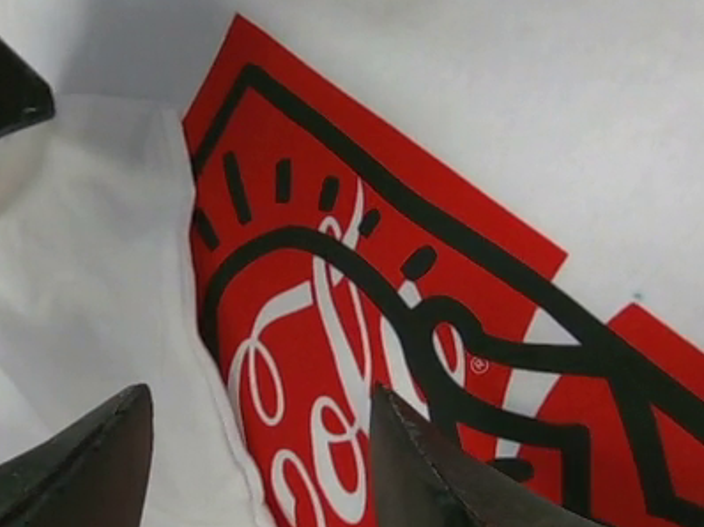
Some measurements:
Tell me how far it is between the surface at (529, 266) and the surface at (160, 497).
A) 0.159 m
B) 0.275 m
A

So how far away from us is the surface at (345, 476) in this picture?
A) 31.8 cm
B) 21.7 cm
B

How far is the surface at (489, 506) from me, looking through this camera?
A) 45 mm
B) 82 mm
B

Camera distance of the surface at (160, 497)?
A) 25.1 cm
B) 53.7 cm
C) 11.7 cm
A

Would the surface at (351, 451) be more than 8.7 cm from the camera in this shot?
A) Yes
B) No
A

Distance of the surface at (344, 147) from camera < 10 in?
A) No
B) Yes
B

